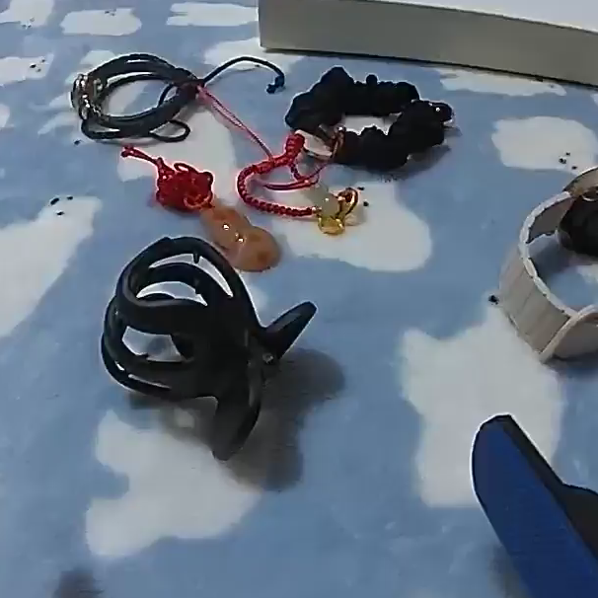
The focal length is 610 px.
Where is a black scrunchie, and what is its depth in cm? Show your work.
Location: (418, 122)
Edge pixels: (293, 102), (443, 140)
Size in pixels = sqrt((443 - 293)**2 + (140 - 102)**2) = 155 px
True size ~ 6.8 cm
Distance from the camera = focal length * true size / size in pixels = 610 * 6.8 / 155 = 26.8 cm
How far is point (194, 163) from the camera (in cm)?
25.4
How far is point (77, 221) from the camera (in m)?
0.229
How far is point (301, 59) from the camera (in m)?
0.328
